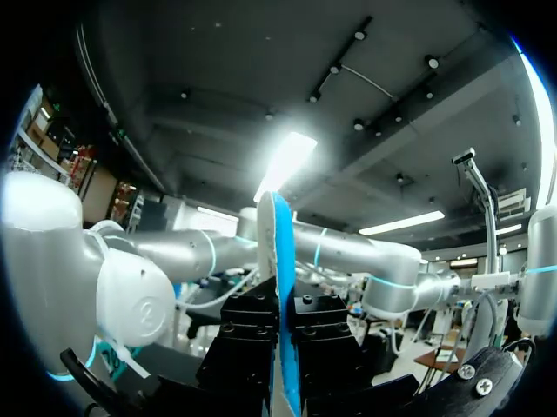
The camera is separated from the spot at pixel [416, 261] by 0.351m.
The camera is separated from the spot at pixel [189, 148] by 3.872m.
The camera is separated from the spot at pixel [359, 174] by 3.480m.
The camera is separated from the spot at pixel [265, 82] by 1.993m.
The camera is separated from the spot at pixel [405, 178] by 3.442m.
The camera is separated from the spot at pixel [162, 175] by 4.213m.
